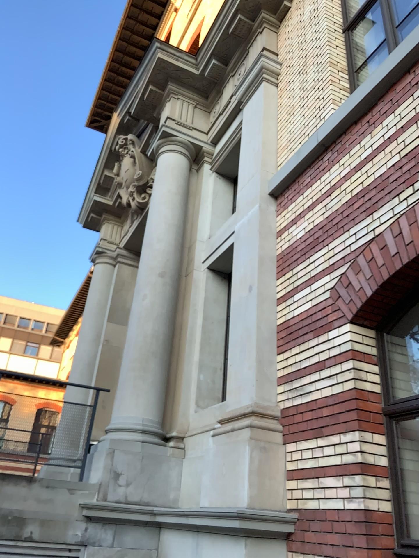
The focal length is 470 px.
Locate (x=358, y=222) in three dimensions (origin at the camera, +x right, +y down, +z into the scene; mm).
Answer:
(1206, -412, 3764)

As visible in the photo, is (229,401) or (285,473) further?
(229,401)

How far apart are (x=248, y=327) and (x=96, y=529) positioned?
97.5 inches

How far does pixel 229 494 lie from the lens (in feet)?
11.9

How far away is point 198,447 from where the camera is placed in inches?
186

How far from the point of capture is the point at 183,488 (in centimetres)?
439

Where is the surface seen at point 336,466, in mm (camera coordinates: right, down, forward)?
(902, 1369, 3297)

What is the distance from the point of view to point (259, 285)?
15.8 ft

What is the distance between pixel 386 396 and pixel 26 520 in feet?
11.2

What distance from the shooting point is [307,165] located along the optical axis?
4809mm

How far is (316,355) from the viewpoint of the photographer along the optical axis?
3.83 meters

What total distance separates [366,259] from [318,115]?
2.05 meters

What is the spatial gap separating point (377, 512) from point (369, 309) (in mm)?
1364

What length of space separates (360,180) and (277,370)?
1821 mm

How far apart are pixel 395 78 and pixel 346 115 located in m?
0.50

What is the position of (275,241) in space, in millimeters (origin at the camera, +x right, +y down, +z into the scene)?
(711, -336, 4996)

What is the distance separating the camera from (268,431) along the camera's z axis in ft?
12.7

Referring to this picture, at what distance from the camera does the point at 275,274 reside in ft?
15.8

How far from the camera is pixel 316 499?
3.36 metres
